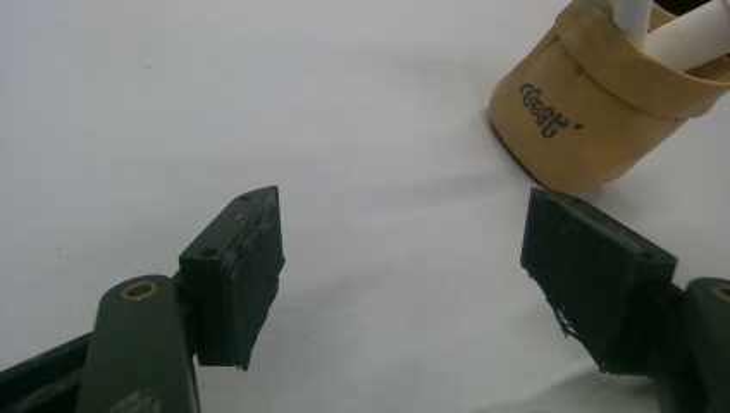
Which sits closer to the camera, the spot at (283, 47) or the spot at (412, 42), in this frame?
the spot at (283, 47)
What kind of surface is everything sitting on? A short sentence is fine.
It is a plain white surface that looks like it is covered with slightly wrinkled cloth.
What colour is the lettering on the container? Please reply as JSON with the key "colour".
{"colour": "black"}
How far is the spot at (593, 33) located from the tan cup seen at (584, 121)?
about 3.7 cm
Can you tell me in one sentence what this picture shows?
A robot gripper with two dark jaws is held open over a pale surface, with a tan container holding white stick-like objects at the upper right.
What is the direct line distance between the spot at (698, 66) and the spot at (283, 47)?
about 20.6 cm
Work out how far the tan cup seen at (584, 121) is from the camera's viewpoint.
about 17.0 cm
